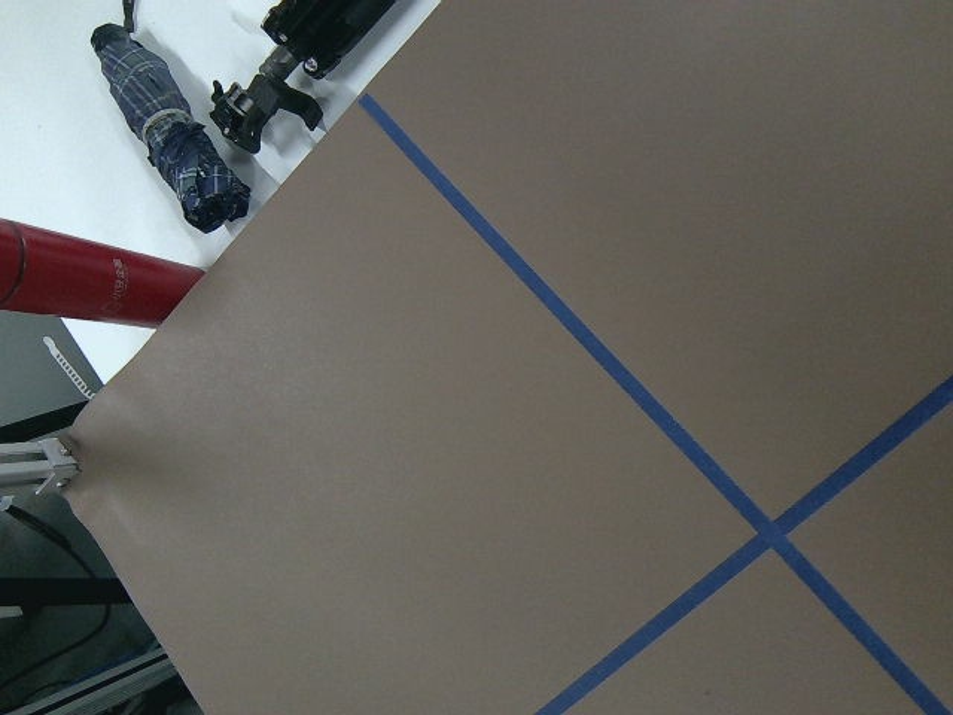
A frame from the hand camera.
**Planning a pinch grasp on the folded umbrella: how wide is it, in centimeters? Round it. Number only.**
5

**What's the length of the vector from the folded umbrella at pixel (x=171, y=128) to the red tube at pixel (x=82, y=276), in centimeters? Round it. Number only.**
18

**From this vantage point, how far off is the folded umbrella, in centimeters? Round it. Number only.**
62

